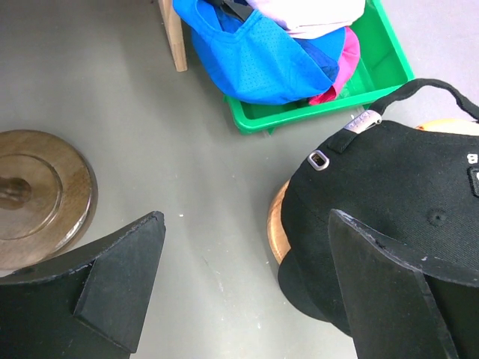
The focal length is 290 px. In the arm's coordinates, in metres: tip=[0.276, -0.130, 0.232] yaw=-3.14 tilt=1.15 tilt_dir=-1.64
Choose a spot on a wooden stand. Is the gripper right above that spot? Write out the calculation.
Wooden stand: pixel (47, 179)
Where the gripper would land: (219, 243)
Error right in the picture ~ -0.192 m
Error up in the picture ~ 0.064 m
Picture right, in the arm's axes = (cos(yaw), sin(yaw)) = (cos(-3.14), sin(-3.14)) = (-1.000, -0.002)
Picture up, in the arm's axes = (-sin(yaw), cos(yaw)) = (0.002, -1.000)
Move = error right * picture right + error up * picture up = -0.192 * (-1.000, -0.002) + 0.064 * (0.002, -1.000) = (0.192, -0.064) m
New position = tip + move = (0.276, -0.130) + (0.192, -0.064) = (0.468, -0.194) m
Length of the move = sqrt(0.192**2 + (-0.064)**2) = 0.202 m
Lined up (within 0.02 m)? 0.202 >= 0.02, so no
